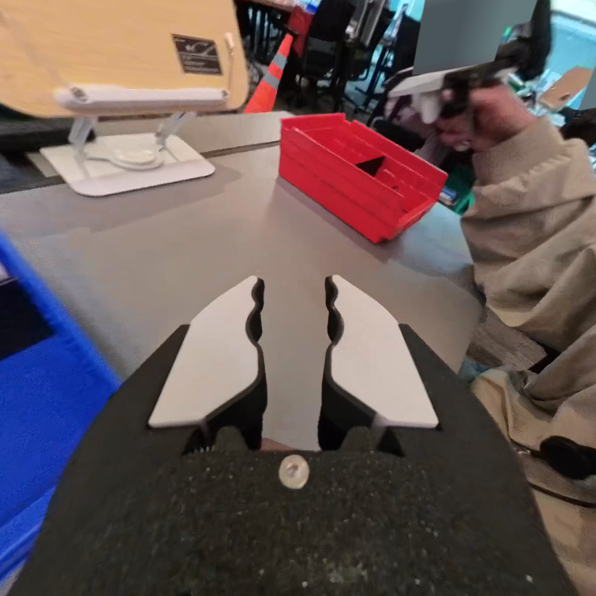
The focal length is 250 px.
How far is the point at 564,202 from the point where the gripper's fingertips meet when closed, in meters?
0.415

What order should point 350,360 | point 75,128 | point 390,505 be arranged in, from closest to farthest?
point 390,505
point 350,360
point 75,128

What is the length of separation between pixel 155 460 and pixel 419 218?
1.839 feet

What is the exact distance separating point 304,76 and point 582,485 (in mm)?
3207

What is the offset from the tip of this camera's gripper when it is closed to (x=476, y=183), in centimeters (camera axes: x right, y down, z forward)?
(29.0, -17.4, 26.0)

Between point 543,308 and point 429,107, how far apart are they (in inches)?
12.63

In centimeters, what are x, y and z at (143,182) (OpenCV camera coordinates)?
(-25.0, -18.6, 40.3)

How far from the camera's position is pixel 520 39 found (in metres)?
0.309

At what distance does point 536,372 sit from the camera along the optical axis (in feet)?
1.321

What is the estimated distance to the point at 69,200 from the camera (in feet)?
1.137

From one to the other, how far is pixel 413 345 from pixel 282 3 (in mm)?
3334

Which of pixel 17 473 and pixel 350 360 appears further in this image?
pixel 17 473

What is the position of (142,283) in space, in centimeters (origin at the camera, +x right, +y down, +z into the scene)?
(-18.4, -1.7, 29.6)

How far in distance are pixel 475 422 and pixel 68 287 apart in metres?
0.362

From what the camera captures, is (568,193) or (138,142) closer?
(568,193)

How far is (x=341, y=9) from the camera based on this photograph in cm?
215.4

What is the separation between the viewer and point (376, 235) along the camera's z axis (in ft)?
1.476

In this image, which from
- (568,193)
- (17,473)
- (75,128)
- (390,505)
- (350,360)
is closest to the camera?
(390,505)

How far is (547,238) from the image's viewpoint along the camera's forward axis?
353 mm

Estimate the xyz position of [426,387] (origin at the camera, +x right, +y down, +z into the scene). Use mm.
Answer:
(36, 25, 70)

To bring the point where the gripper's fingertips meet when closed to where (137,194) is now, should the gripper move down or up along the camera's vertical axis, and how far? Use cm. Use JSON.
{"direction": "up", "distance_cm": 15.1}

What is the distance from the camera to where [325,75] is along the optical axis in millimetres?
2717

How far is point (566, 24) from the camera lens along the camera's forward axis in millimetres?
3706

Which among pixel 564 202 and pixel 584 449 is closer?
pixel 584 449

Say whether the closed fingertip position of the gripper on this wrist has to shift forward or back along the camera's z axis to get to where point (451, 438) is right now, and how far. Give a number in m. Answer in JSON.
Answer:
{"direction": "back", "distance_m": 0.085}

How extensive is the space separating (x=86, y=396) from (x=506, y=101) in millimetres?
577

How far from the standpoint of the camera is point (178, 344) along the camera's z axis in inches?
3.30
